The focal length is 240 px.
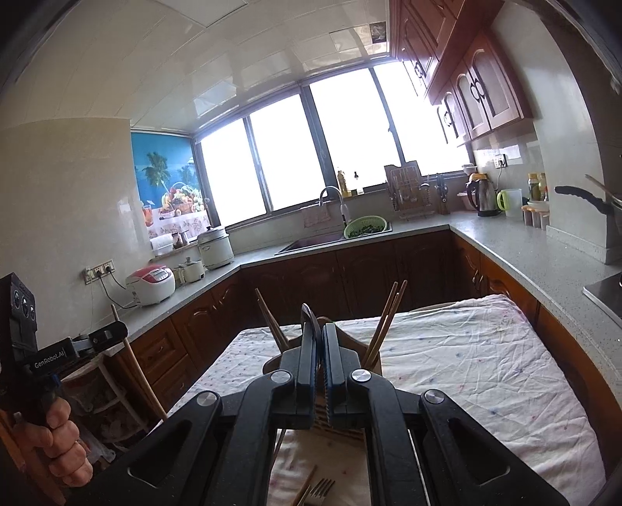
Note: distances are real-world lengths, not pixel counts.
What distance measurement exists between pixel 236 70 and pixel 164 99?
2.040ft

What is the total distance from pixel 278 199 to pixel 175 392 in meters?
1.882

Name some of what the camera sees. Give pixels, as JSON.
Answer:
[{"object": "thin metal utensil", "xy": [307, 311]}, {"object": "wooden holder", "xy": [350, 343]}, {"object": "fork", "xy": [323, 489]}]

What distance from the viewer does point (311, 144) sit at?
78.99 inches

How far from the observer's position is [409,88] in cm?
158.4

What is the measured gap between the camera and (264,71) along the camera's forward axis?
1.460 metres

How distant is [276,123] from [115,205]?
1.630 m

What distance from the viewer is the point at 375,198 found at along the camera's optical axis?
178.1 centimetres

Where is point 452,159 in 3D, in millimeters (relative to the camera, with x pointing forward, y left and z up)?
(1666, -1170, 926)

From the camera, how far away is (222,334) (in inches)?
54.84

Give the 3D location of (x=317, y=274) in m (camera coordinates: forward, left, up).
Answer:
(1.534, -0.009, -0.047)

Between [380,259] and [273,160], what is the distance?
148.9 cm

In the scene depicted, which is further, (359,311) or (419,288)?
(359,311)

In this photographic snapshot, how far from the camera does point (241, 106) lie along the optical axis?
1967 mm

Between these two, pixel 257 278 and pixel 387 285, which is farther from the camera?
pixel 257 278

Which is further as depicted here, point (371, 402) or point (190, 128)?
point (190, 128)

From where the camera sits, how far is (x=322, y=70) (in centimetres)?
165.2

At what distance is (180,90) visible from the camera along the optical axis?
1.275 metres
